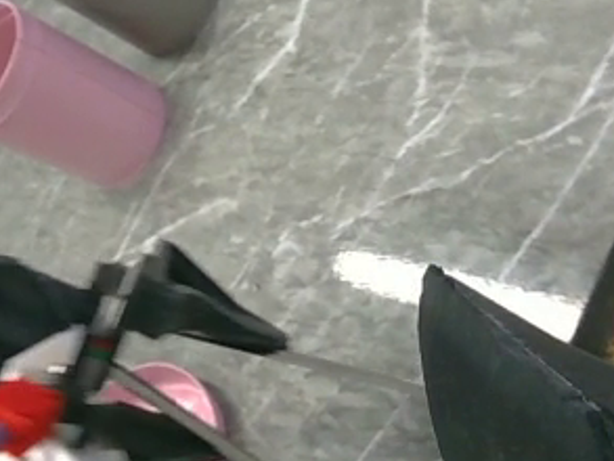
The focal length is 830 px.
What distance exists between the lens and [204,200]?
638mm

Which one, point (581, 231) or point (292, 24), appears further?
point (292, 24)

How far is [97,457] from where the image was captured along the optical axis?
26.7 centimetres

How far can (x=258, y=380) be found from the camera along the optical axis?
1.838 ft

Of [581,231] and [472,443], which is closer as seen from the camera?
[472,443]

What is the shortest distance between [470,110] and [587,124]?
7.3 cm

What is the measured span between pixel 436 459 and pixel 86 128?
351 millimetres

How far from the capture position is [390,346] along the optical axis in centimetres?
51.3

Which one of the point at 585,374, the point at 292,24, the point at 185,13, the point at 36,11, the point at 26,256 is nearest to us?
the point at 585,374

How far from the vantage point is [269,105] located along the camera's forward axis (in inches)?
24.69

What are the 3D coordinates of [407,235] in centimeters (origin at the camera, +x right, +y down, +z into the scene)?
(6.1, 0.3, 52.7)

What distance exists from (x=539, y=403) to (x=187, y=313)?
10.15 inches

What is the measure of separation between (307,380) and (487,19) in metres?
0.26

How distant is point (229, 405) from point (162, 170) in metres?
0.21

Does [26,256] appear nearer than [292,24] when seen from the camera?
No

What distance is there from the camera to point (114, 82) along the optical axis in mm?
647

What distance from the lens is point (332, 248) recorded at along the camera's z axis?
558mm

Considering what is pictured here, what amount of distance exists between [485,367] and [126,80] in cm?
59.1

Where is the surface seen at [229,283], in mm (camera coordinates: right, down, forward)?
(-57, 38, 600)

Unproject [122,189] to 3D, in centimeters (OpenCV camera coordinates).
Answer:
(-16.0, -3.5, 69.8)

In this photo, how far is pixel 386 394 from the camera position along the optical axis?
1.657 feet

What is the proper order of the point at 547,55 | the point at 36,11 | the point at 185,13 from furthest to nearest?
the point at 36,11 > the point at 185,13 > the point at 547,55

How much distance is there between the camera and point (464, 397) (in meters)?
0.13
